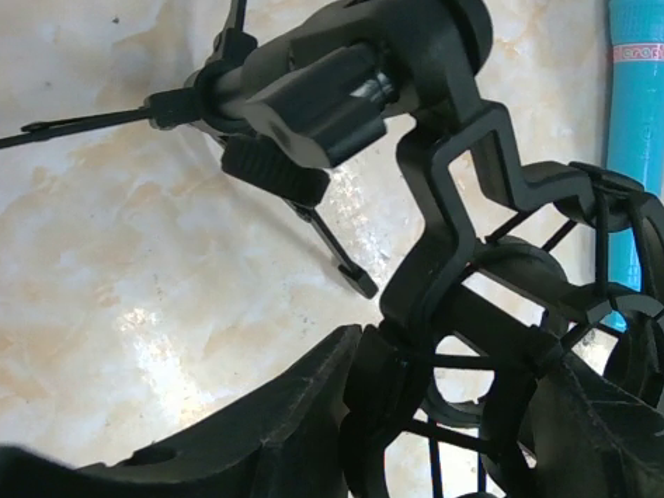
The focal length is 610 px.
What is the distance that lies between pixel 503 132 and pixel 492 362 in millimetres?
44

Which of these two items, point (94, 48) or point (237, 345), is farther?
point (237, 345)

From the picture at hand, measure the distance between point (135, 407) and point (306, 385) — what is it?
0.190m

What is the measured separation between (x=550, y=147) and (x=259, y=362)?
201 millimetres

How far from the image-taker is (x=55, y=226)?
25.3 cm

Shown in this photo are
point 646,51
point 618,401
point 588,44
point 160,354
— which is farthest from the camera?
point 588,44

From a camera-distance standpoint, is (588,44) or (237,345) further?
(588,44)

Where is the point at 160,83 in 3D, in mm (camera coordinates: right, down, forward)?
(-67, -66, 260)

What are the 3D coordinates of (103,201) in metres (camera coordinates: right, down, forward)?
(-0.088, -0.019, 0.258)

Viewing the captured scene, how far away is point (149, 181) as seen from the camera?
26.3cm

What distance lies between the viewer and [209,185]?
272 millimetres

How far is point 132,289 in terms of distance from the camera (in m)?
0.267

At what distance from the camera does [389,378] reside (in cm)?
10.2

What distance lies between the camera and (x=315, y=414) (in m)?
0.098

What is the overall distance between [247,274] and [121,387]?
2.73 inches

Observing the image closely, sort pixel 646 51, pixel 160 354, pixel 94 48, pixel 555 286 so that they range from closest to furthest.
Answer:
pixel 555 286, pixel 94 48, pixel 160 354, pixel 646 51

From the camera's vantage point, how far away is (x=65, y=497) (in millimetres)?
42

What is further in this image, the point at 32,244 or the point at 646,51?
the point at 646,51

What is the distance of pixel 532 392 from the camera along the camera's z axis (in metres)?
0.115

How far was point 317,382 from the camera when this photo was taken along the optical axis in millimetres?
107

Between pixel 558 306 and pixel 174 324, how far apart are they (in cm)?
19.1

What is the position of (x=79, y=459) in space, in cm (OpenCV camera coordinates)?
(-10.2, 8.7, 26.7)

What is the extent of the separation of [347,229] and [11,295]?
13.8 cm
